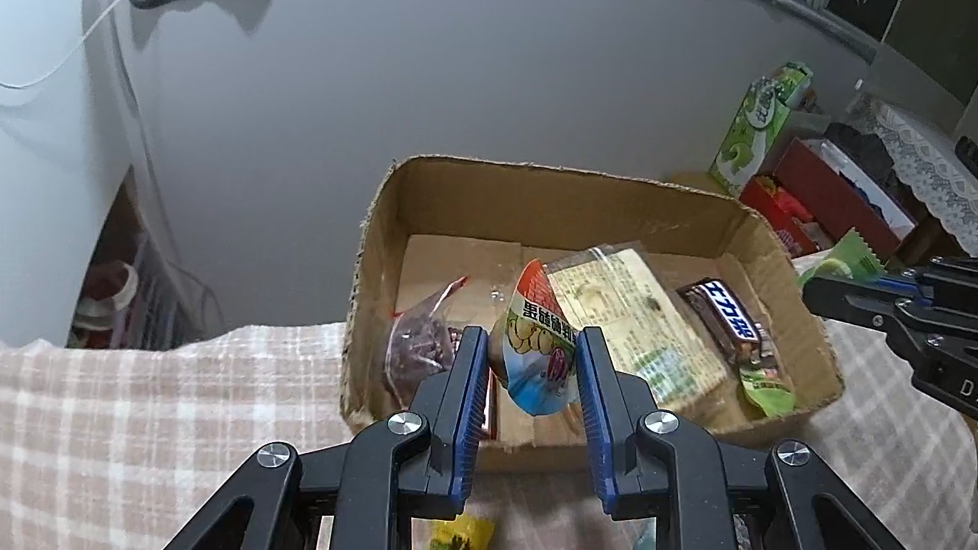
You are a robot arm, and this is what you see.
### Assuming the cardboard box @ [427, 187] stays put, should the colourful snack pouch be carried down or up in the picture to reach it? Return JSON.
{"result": "up"}

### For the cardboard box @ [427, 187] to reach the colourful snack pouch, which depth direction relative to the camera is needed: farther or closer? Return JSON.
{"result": "closer"}

